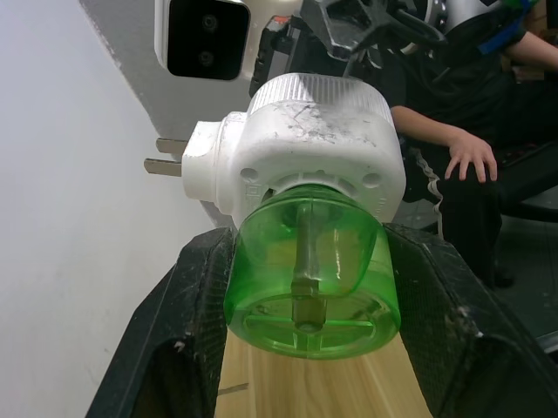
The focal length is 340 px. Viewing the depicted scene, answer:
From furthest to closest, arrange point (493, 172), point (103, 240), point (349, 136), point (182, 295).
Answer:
point (493, 172)
point (103, 240)
point (349, 136)
point (182, 295)

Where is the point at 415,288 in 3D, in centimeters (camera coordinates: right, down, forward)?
(3.0, 1.8, 7.5)

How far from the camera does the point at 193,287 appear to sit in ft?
0.221

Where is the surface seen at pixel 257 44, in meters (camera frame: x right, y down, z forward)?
(-0.010, -0.083, 0.172)

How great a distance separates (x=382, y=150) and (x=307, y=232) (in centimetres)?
3.6

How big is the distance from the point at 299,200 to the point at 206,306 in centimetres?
3.3

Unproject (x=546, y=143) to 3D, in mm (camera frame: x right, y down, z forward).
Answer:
(727, -177, 911)

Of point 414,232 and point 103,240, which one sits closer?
point 414,232

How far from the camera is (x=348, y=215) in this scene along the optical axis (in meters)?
0.083

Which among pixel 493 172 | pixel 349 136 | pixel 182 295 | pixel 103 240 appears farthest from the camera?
pixel 493 172

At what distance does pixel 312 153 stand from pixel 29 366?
26.0 cm

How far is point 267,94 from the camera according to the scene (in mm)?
108

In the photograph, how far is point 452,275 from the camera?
0.219 ft

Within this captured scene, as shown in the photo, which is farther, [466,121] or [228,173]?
[466,121]

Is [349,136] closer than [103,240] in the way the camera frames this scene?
Yes

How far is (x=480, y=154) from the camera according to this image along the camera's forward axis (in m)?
0.834

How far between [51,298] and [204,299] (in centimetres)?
27.6

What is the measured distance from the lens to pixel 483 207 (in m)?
0.855

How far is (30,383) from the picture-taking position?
0.229m

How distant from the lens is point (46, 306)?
269mm

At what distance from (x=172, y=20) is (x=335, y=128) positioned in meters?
0.108

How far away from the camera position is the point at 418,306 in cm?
7.4
